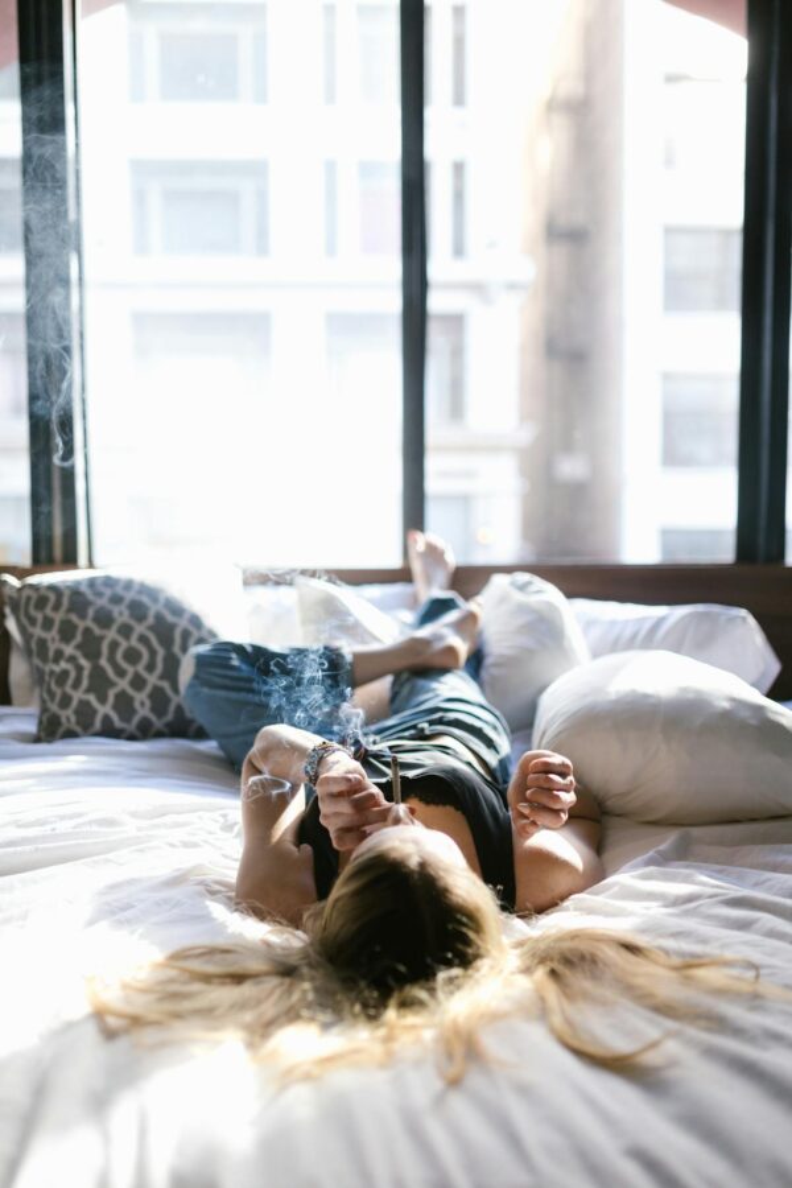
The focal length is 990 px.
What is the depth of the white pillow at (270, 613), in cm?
260.7
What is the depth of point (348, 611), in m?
2.42
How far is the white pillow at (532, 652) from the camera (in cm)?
240.2
